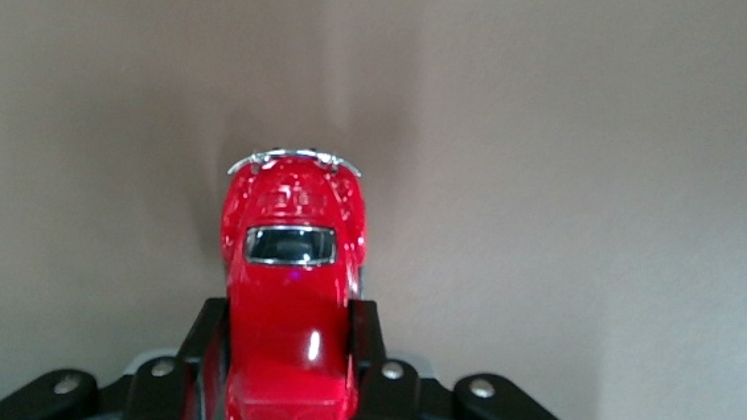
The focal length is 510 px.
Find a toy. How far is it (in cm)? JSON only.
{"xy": [292, 274], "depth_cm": 13.9}
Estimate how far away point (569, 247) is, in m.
0.183
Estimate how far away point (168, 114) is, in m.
0.174
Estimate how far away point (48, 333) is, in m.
0.189
